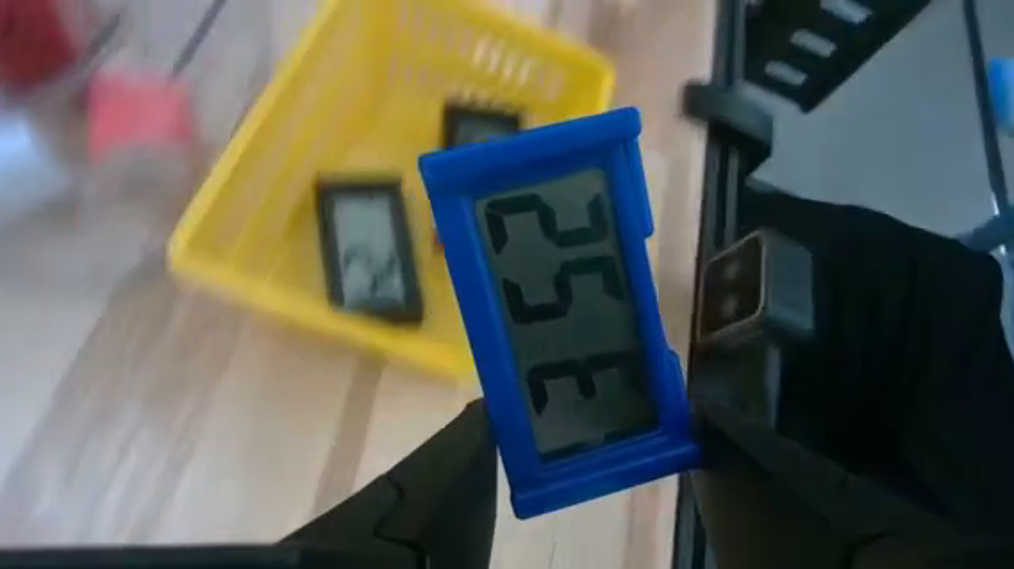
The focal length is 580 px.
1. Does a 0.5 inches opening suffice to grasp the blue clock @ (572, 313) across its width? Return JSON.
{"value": false}
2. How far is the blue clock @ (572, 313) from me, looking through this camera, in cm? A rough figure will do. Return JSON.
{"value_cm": 9}
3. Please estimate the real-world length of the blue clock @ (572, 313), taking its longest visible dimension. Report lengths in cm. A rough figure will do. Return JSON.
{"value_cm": 6}
